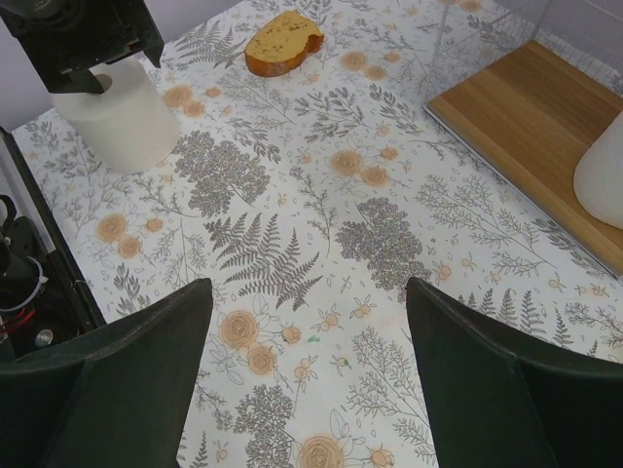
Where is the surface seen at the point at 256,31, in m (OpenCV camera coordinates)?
(-0.088, -0.329, 0.605)

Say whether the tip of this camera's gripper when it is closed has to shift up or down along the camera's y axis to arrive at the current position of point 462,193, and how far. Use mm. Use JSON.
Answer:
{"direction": "up", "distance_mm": 71}

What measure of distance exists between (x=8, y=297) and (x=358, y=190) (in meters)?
0.400

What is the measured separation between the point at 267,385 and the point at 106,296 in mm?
213

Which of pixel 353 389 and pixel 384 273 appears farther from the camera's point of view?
pixel 384 273

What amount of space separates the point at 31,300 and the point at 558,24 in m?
0.766

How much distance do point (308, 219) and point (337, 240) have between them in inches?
1.71

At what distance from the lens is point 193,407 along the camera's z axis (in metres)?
0.373

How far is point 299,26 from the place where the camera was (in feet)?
1.844

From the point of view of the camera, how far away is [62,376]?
0.061 meters

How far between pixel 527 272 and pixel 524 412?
1.249 ft

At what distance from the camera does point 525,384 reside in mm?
66

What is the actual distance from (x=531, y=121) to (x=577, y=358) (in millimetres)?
475

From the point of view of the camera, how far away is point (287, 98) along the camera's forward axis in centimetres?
53.5

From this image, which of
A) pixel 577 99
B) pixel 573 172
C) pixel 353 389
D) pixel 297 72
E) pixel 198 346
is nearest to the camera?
pixel 198 346

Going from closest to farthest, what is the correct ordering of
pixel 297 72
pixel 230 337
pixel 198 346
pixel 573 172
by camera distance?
pixel 198 346 < pixel 230 337 < pixel 573 172 < pixel 297 72

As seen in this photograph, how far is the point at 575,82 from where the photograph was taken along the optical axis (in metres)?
0.483

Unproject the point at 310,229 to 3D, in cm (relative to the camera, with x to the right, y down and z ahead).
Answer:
(-0.2, -1.0, 44.4)

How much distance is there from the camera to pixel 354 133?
498 millimetres

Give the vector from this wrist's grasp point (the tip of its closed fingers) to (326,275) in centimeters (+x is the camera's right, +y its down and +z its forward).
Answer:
(1.7, 2.1, 26.9)

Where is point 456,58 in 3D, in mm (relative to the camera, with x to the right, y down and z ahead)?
(205, -256, 538)

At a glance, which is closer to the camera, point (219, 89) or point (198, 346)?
point (198, 346)

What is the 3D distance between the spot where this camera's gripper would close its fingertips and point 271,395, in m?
0.262

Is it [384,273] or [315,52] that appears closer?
[384,273]

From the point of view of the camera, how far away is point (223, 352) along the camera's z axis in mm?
393

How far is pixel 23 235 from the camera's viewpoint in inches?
18.51

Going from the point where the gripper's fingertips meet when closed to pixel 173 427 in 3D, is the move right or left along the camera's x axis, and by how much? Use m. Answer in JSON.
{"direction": "left", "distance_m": 0.038}
